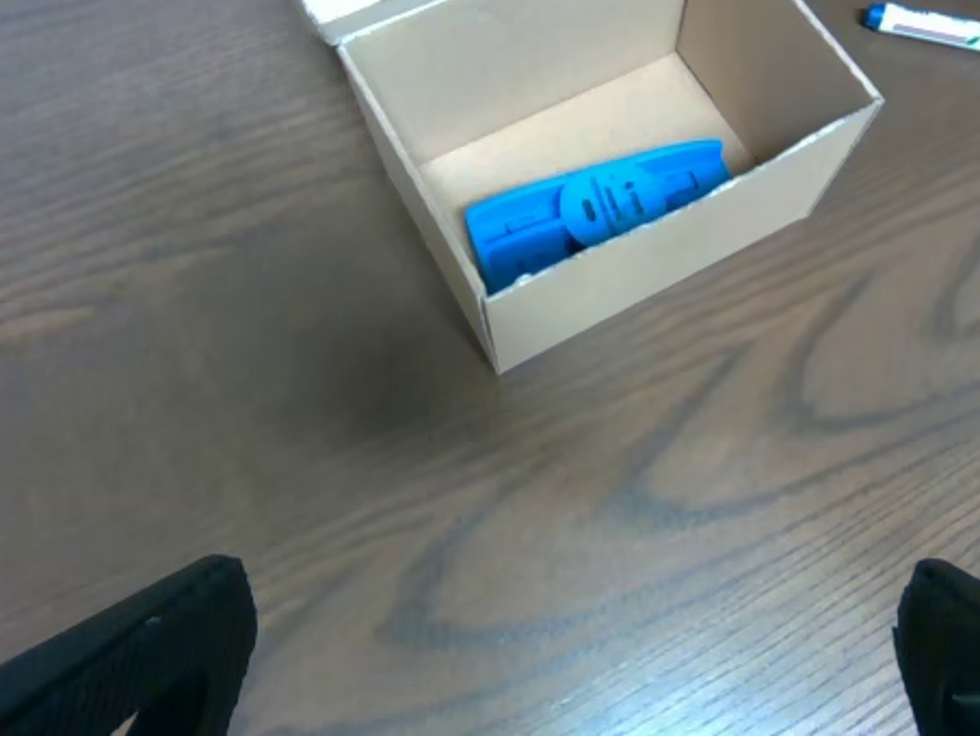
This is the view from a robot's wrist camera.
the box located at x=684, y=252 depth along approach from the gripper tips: 248 mm
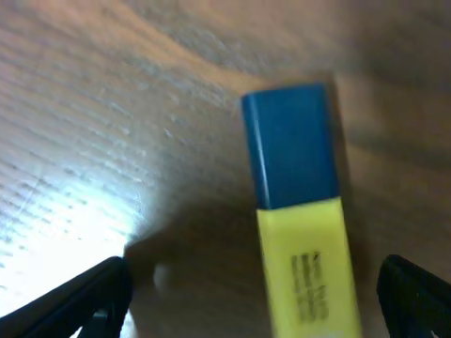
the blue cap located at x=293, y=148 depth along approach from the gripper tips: 9 mm
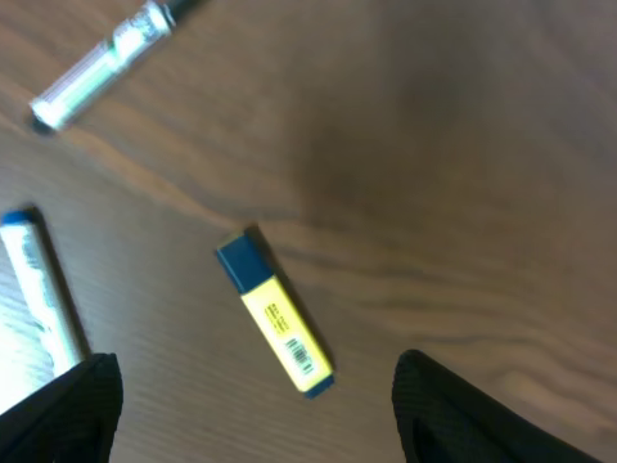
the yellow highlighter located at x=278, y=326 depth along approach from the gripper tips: 139 mm
